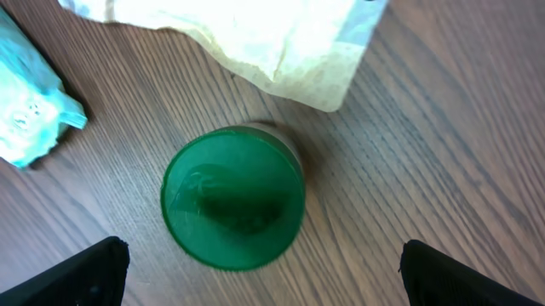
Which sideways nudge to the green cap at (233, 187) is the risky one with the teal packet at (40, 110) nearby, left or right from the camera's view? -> left
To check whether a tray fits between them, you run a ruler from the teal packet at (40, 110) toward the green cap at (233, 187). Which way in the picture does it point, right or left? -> right
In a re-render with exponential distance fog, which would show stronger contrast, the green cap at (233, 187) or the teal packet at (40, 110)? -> the green cap
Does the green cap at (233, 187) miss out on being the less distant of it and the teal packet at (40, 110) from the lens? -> no
